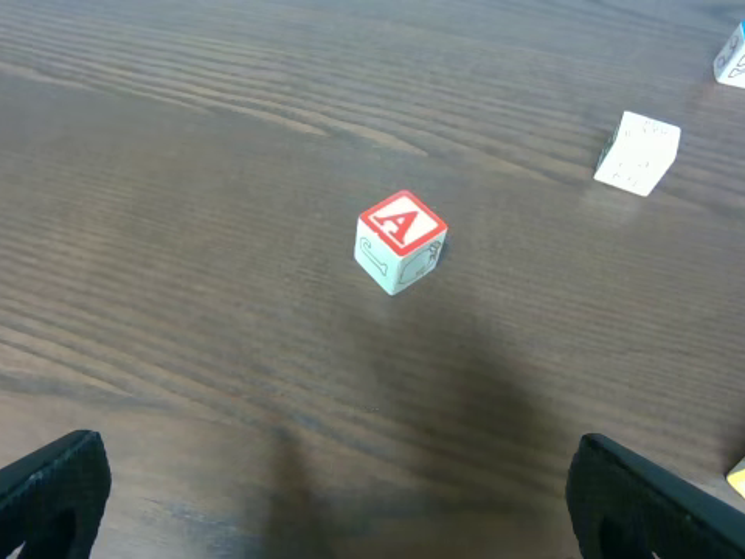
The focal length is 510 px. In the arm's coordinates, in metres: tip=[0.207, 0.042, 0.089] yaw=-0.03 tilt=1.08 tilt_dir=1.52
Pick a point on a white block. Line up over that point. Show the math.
White block: at (643, 146)
Going straight down, the gripper lands at: (319, 545)
Gap right in the picture ~ 0.165 m
Gap up in the picture ~ 0.183 m
Picture right, in the arm's axes = (cos(yaw), sin(yaw)) = (cos(-0.03), sin(-0.03)) = (1.000, -0.030)
Picture up, in the arm's axes = (-sin(yaw), cos(yaw)) = (0.030, 1.000)
Move = gap right * picture right + gap up * picture up = 0.165 * (1.000, -0.030) + 0.183 * (0.030, 1.000) = (0.170, 0.178) m
New position = tip + move = (0.207, 0.042) + (0.170, 0.178) = (0.377, 0.220) m
Length of the move = sqrt(0.170**2 + 0.178**2) = 0.246 m
Lined up to begin with (within 0.02 m)? 0.246 >= 0.02, so no
